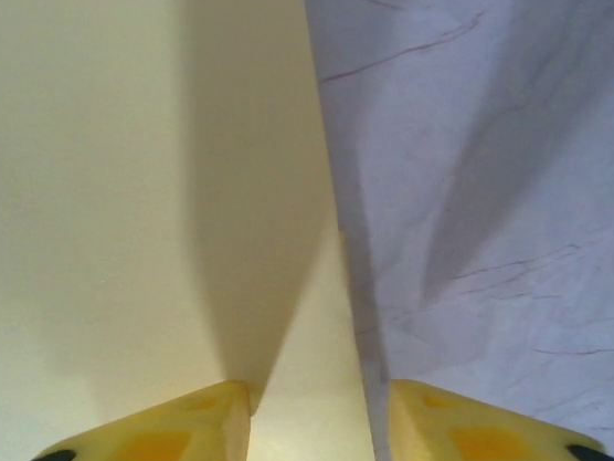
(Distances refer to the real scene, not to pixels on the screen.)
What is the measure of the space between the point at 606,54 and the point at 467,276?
5.3 cm

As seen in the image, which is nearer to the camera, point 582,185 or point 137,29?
point 137,29

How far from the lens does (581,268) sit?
0.10 metres

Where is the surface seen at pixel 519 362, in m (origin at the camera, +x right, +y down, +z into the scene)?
(0.052, 0.032, 0.104)

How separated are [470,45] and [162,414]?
0.09 metres

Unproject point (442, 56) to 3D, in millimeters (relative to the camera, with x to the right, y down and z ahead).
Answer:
(26, -33, 81)

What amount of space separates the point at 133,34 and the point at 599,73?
0.09m

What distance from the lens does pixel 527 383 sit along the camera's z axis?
0.11 meters

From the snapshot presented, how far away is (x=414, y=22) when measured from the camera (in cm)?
7.9

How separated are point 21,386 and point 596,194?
0.420 ft

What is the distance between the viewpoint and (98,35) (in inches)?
2.81

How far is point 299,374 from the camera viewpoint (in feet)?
0.31

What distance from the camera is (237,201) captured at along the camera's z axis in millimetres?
82

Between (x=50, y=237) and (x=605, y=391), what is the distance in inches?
5.37

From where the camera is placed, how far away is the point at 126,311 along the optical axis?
0.277 feet

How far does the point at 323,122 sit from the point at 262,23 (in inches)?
0.77

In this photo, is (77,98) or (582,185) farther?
(582,185)

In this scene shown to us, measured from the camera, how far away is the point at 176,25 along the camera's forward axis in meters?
0.07

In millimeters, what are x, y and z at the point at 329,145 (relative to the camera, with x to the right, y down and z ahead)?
(4, -16, 83)

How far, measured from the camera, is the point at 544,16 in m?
0.08
